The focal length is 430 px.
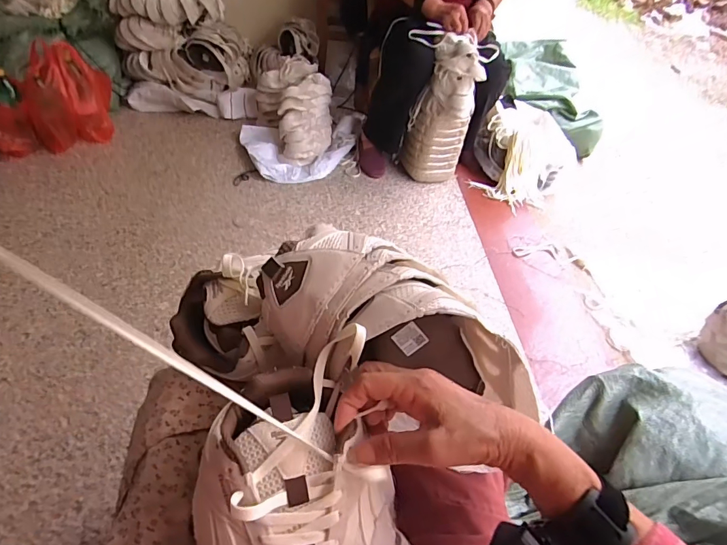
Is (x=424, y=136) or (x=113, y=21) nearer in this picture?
(x=424, y=136)

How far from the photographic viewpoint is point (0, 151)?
134.0 centimetres

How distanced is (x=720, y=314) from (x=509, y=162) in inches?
29.90

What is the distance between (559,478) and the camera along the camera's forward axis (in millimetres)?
292

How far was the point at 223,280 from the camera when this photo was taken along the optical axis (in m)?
0.44

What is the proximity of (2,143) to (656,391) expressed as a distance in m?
1.84

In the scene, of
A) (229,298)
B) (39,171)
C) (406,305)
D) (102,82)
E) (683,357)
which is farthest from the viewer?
(102,82)

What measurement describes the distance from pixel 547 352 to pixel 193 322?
0.92m

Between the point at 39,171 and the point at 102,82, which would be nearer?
the point at 39,171

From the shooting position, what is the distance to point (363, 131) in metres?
1.64

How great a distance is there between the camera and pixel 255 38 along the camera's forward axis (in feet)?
6.45

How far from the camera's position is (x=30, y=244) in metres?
1.14

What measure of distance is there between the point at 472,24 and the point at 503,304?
841mm

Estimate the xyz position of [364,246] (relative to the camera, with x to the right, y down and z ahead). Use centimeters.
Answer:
(0.1, -2.3, 38.8)

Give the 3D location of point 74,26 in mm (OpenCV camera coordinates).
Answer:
(-1013, -864, 1512)

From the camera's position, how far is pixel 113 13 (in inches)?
61.20

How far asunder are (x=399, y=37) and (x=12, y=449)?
56.46 inches

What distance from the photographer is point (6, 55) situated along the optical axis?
136.8 centimetres

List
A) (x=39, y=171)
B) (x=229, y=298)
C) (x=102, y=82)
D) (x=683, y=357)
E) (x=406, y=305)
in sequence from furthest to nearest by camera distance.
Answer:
1. (x=102, y=82)
2. (x=39, y=171)
3. (x=683, y=357)
4. (x=229, y=298)
5. (x=406, y=305)

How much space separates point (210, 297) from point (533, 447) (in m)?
0.32

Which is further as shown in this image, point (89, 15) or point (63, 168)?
point (89, 15)

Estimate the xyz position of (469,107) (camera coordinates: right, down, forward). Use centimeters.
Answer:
(33.4, -51.9, 135.3)

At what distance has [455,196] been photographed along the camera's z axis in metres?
1.51
